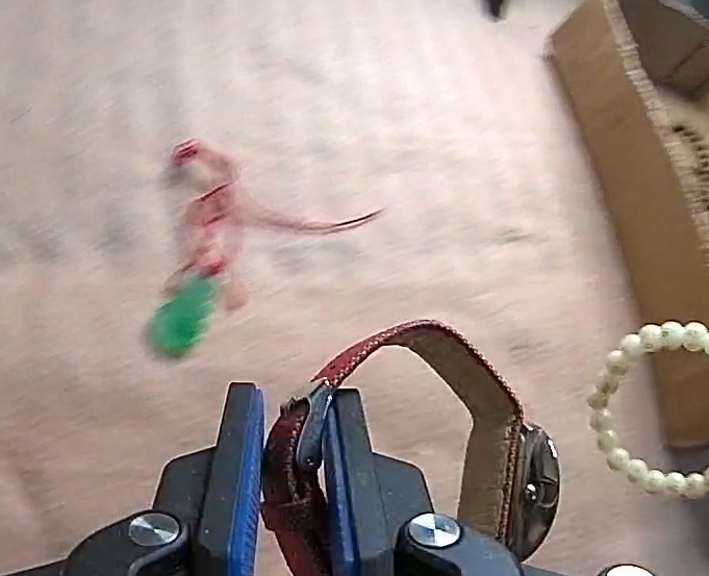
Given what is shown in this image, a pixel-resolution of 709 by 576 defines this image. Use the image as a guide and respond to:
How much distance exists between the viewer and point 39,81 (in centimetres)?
22.1

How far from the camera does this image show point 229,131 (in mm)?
250

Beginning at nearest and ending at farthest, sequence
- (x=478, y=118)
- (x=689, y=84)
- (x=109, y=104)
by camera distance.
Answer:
(x=109, y=104)
(x=478, y=118)
(x=689, y=84)

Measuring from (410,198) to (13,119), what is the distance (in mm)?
167

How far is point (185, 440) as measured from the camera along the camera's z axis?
19.6 cm

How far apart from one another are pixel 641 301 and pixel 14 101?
11.88 inches

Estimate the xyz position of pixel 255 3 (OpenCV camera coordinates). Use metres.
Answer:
(-0.046, -0.137, 0.286)

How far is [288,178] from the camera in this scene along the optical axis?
25.3cm

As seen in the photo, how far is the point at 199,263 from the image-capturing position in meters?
0.22

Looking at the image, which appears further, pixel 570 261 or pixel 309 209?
pixel 570 261

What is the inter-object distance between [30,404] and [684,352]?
27.4cm

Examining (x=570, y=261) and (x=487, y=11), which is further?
(x=487, y=11)

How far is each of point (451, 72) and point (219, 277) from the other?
0.18m

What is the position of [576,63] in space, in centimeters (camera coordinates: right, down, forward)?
(13.0, -12.7, 33.9)

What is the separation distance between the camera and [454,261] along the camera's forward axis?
27.1 cm

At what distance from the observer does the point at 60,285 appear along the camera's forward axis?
0.20 meters

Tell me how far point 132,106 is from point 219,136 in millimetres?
37

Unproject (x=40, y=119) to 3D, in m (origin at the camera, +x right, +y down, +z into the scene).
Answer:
(-0.118, -0.063, 0.216)

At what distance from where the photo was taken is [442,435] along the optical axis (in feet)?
0.77

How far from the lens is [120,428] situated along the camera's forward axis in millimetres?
189

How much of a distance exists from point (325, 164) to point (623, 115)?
0.530ft

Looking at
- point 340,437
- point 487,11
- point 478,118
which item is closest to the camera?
point 340,437

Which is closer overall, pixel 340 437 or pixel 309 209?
pixel 340 437
